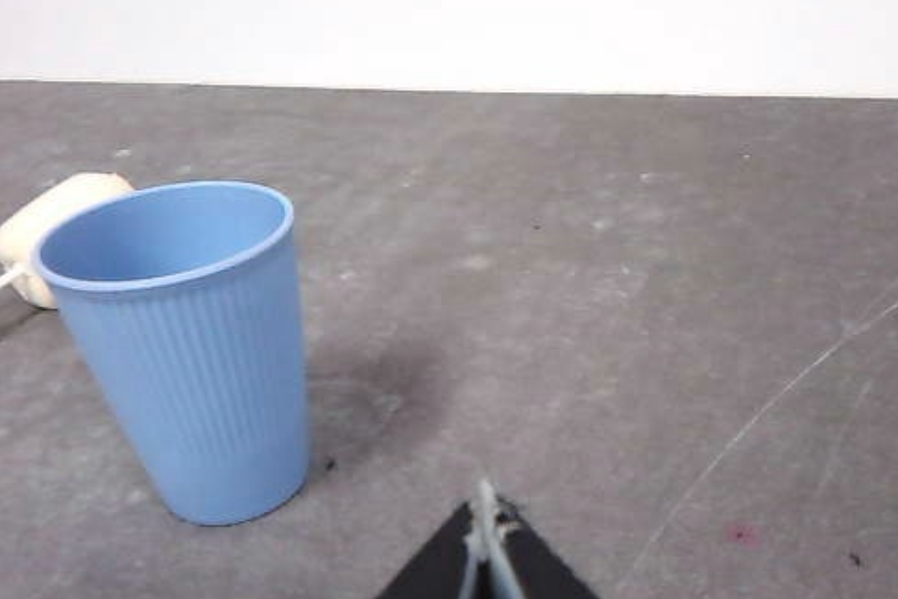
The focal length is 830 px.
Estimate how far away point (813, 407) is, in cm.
34.4
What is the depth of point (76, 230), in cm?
28.9
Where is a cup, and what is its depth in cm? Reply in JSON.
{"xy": [172, 280], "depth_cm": 24.6}
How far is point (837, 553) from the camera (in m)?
0.28
